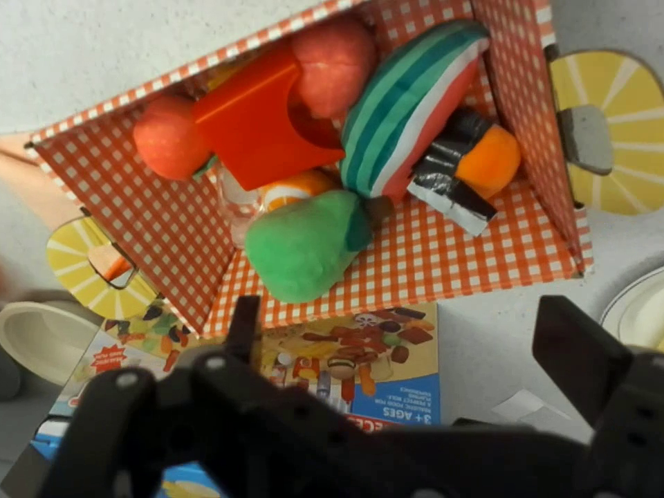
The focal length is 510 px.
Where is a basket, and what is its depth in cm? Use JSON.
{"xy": [424, 263], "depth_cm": 31.5}
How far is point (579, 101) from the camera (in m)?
0.203
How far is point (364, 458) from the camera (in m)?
0.080
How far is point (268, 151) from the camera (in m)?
0.300
